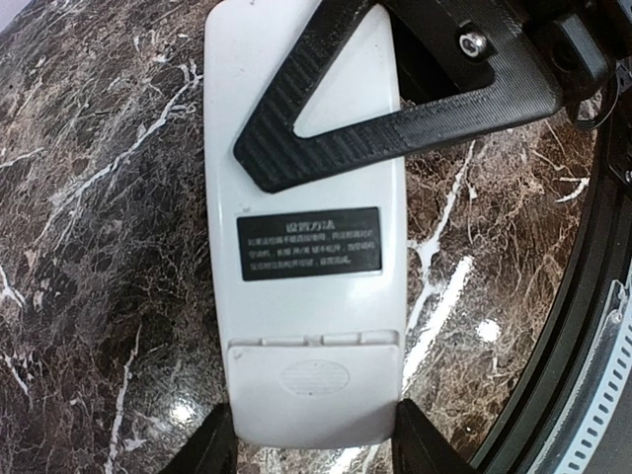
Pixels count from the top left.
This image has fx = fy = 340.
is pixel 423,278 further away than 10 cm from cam yes
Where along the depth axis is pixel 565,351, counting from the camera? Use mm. 199 mm
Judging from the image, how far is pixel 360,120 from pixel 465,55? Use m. 0.031 m
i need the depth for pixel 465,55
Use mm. 67 mm
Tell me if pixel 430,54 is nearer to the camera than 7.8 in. yes
